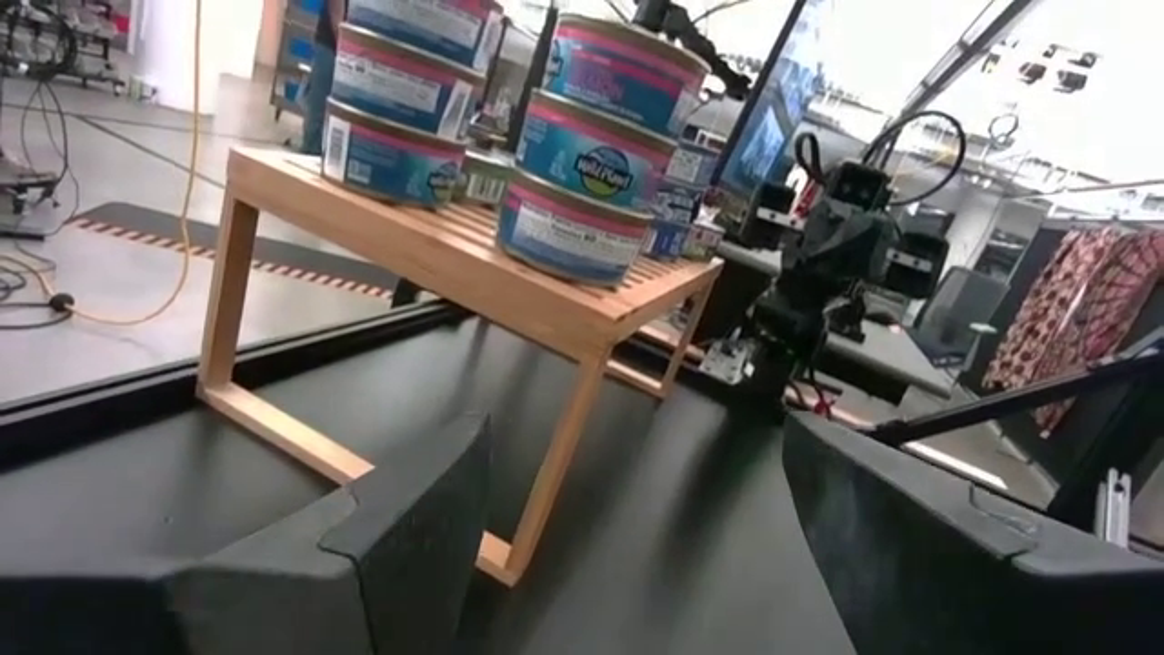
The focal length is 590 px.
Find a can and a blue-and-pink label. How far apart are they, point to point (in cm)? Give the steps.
Can: pixel (393, 162), depth: about 32.9 cm
Blue-and-pink label: pixel (604, 73), depth: about 27.8 cm
Gap across the image: about 12.0 cm
Depth gap = 32.9 - 27.8 = 5.1 cm
Distance = sqrt(gap across the image^2 + depth gap^2) = sqrt(12.0^2 + 5.1^2) = 13.0 cm
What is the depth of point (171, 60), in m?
4.781
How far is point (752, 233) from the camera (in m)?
0.570
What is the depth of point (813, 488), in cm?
9.4
